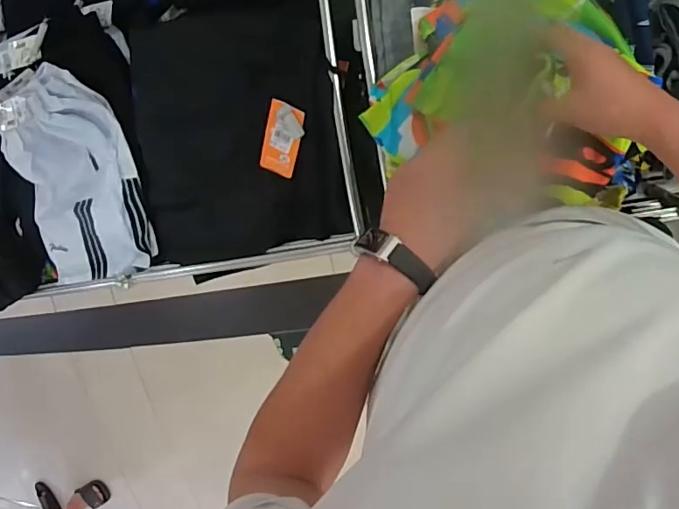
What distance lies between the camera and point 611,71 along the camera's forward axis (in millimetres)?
391

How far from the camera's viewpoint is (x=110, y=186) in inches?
29.84

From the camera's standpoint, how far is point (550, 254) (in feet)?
1.171

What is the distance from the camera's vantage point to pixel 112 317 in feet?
6.327

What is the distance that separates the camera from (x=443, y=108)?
60.2 cm

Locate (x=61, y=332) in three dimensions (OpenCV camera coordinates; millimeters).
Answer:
(-1208, 334, 2065)

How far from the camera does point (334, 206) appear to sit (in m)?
0.687

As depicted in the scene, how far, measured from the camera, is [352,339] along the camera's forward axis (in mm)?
416

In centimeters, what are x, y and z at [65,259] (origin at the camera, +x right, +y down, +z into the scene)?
(-47.8, 1.5, 84.2)

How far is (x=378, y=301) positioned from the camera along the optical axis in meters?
0.421

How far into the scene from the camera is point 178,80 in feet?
2.354

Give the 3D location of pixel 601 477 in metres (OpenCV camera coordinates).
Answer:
(0.106, 0.099, 0.197)
